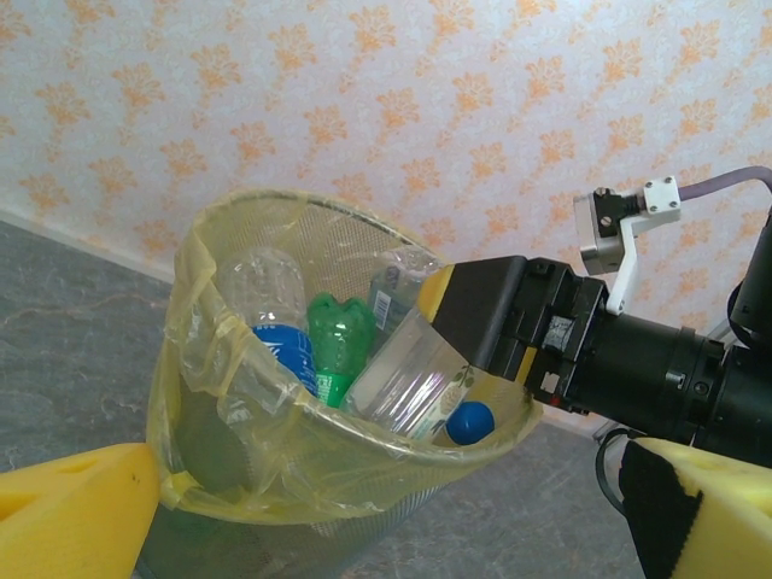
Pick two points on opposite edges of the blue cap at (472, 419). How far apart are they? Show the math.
Actual span ≈ 3.4 cm
Edge pixels: (452, 440), (487, 406)
Apparent span = sqrt((487 - 452)^2 + (440 - 406)^2) = 49 px
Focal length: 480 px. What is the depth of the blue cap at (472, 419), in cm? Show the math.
Distance = focal length * actual span / apparent span = 480 * 3.4 / 49 = 33.3 cm
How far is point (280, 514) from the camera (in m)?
0.26
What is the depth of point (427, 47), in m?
0.56
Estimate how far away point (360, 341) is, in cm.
38.7
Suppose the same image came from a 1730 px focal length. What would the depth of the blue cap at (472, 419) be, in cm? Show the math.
Distance = focal length * actual span / apparent span = 1730 * 3.4 / 49 = 120.0 cm
